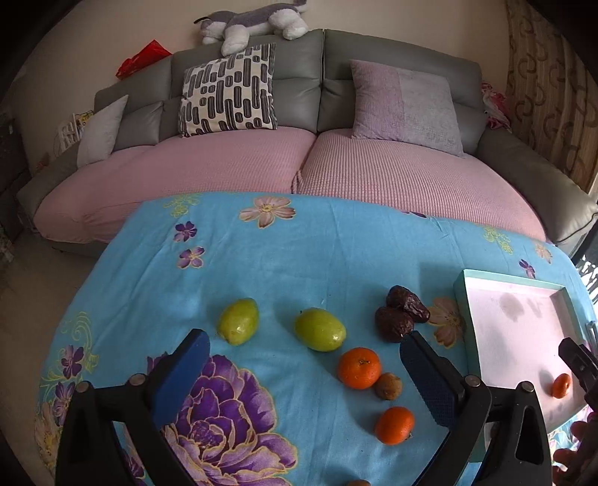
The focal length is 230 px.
If I'm looking through this camera, how far away is point 409,156 in metres? No need to be exact. -> 0.53 meters
1.2 meters: is point 442,125 farther than that from the camera? Return a boolean. -> false
Can you measure point 442,125 to point 269,451 in metres? No need to be exact. -> 0.89 meters
Which one is more in the foreground, point 466,231 or point 296,132? -> point 466,231
Tell me the distance from the camera to point 269,451. Measure in metres. No need to be exact. -> 0.14 meters
please estimate depth for point 171,175
Measure in metres. No need to be exact. -> 0.49 meters
